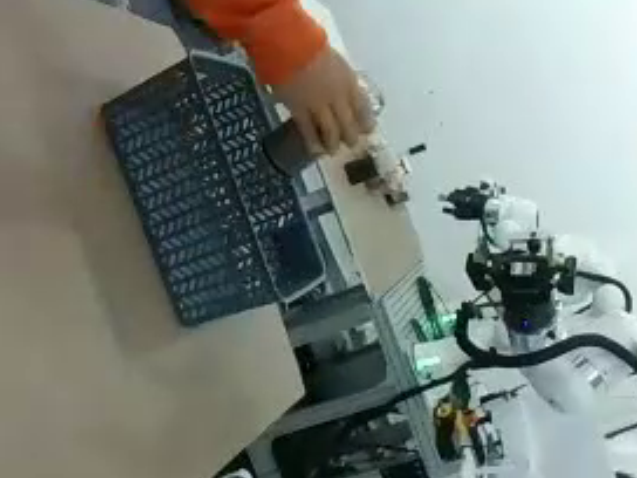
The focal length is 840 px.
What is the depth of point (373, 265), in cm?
259.2
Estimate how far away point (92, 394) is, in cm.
77.2
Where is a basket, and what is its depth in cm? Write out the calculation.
Pixel: (230, 237)
Edge pixels: (170, 69), (259, 306)
Apparent span = √((259 - 170)² + (306 - 69)²) = 253 px
True span ≈ 28.2 cm
Distance from the camera = focal length · true span / apparent span = 840 · 28.2 / 253 = 93.6 cm
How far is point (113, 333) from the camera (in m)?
0.837
